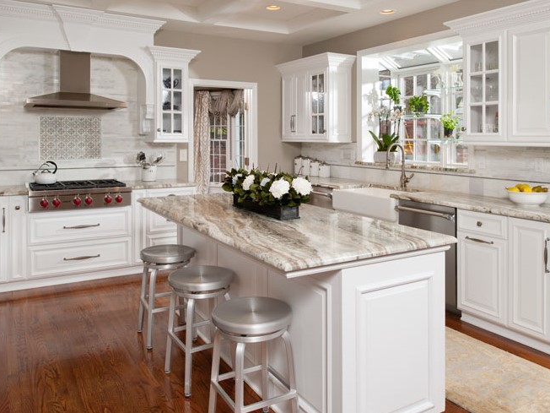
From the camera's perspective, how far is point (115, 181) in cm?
543

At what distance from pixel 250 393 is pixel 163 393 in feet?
1.58

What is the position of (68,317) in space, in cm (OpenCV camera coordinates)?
(-162, 87, 408)

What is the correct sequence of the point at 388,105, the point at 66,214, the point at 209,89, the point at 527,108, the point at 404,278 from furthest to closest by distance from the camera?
the point at 209,89 → the point at 388,105 → the point at 66,214 → the point at 527,108 → the point at 404,278

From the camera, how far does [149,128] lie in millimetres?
5656

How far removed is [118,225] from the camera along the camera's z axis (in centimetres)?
519

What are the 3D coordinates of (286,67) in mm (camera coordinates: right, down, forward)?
(138, -1687, 6379)

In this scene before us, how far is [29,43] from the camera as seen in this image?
16.0ft

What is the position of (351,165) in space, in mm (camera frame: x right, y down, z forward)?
(888, -481, 6106)

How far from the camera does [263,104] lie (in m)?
6.54

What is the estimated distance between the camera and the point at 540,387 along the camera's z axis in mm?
2908

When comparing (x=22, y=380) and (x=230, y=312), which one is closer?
(x=230, y=312)

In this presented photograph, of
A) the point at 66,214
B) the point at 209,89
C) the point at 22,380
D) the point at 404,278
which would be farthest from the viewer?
the point at 209,89

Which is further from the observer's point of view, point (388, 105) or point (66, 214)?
point (388, 105)

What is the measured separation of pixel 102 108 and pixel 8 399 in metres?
3.39

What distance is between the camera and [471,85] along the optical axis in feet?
13.7

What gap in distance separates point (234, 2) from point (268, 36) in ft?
4.93

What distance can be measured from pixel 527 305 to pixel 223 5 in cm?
359

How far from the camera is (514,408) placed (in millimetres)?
2692

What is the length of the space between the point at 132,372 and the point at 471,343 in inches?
87.4

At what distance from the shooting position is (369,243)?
228 centimetres

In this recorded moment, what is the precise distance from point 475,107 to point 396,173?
4.68 feet

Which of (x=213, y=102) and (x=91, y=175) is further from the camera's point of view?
(x=213, y=102)
